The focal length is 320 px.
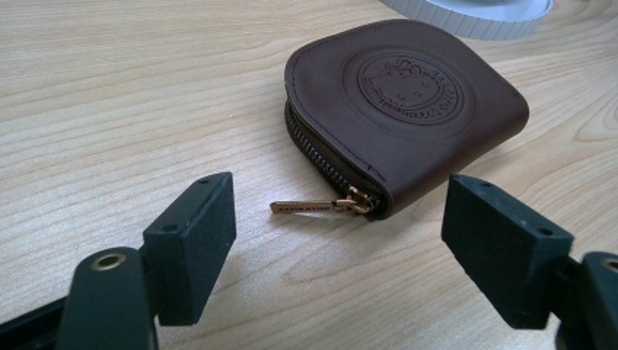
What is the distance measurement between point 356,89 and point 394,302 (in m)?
0.087

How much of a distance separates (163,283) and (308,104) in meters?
0.087

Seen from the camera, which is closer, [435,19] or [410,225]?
[410,225]

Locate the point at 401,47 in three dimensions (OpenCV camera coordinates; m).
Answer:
(0.047, -0.064, 0.157)

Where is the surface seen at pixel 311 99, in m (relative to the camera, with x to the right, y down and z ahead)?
(0.002, -0.031, 0.130)

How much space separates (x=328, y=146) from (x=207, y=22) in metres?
0.123

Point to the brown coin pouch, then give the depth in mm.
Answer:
[404,102], 136 mm

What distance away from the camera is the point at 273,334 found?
0.104 meters

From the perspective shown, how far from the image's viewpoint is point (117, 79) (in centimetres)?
15.0

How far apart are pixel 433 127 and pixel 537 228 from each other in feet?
0.231

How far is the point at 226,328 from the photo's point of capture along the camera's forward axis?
0.335ft

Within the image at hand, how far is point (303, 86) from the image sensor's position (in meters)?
0.133

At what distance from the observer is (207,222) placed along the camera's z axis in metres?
0.074

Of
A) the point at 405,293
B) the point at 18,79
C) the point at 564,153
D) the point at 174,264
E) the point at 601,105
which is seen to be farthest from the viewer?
the point at 601,105

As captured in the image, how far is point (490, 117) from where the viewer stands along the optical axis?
140 millimetres

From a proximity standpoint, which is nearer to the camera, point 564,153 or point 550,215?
point 550,215

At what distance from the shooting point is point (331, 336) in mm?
106

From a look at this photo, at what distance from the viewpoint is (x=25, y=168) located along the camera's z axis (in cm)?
11.9
